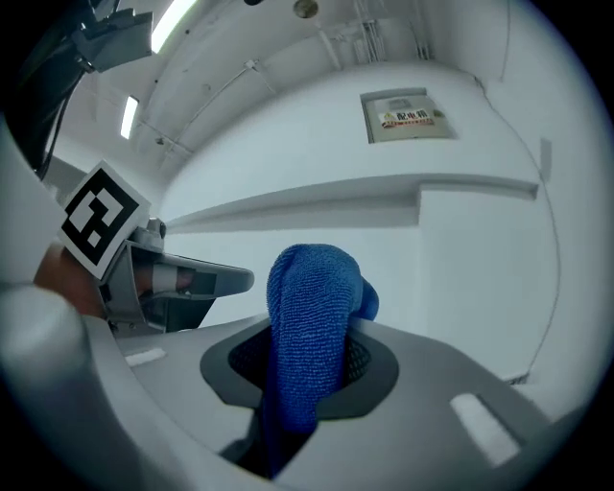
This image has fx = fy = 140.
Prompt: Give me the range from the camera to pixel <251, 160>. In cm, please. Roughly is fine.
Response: 97 cm

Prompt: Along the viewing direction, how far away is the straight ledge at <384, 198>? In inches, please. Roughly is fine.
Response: 25 in

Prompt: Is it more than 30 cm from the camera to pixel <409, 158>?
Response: yep

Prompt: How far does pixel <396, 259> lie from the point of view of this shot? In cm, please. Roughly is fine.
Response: 56 cm

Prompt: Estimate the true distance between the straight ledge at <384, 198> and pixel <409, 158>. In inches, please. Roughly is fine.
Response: 8 in

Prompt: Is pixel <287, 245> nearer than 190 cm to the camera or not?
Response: yep

